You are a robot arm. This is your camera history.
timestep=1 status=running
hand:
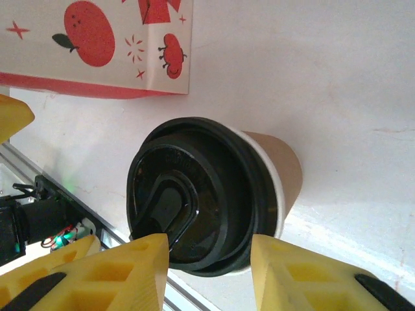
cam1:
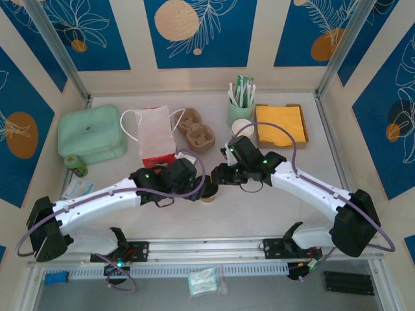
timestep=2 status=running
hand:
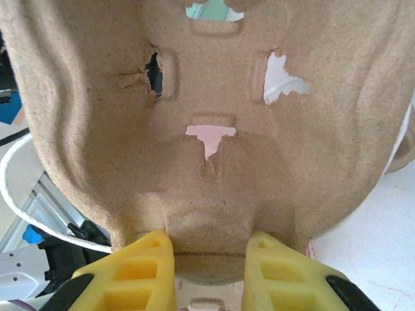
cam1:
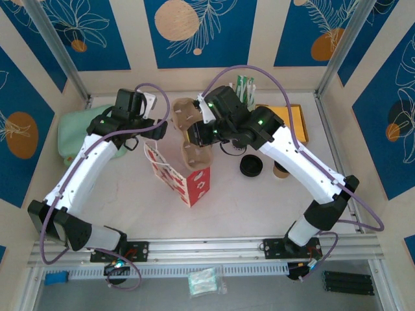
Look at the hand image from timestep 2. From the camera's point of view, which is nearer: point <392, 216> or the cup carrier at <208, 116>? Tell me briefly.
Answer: That would be the cup carrier at <208, 116>.
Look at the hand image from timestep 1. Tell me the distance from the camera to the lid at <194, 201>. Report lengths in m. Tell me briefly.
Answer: Around 0.120 meters.
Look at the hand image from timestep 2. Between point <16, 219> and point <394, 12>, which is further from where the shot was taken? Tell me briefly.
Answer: Point <16, 219>.
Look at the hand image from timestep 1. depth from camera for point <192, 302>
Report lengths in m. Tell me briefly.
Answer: Roughly 0.286 meters from the viewpoint.
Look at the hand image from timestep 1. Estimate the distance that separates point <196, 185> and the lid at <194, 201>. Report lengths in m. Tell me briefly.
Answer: Roughly 0.008 meters.
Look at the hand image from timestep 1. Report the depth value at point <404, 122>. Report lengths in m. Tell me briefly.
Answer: Its depth is about 0.161 meters.
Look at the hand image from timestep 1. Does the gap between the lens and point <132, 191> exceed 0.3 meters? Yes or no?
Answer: No
